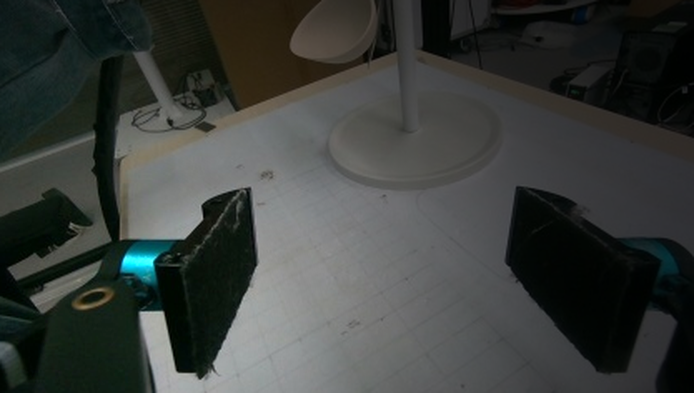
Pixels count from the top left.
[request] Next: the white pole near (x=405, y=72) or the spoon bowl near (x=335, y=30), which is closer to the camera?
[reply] the spoon bowl
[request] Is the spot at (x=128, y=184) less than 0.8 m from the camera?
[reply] yes
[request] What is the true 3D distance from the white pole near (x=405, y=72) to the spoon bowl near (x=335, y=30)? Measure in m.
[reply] 0.112 m
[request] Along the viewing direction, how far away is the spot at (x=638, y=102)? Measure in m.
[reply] 1.342 m
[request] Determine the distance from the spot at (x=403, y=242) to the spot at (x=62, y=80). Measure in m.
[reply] 0.326 m
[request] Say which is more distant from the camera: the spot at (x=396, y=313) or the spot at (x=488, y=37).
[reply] the spot at (x=488, y=37)
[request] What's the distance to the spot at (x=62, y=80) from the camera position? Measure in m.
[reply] 0.306 m
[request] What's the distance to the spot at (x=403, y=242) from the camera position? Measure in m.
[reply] 0.321 m
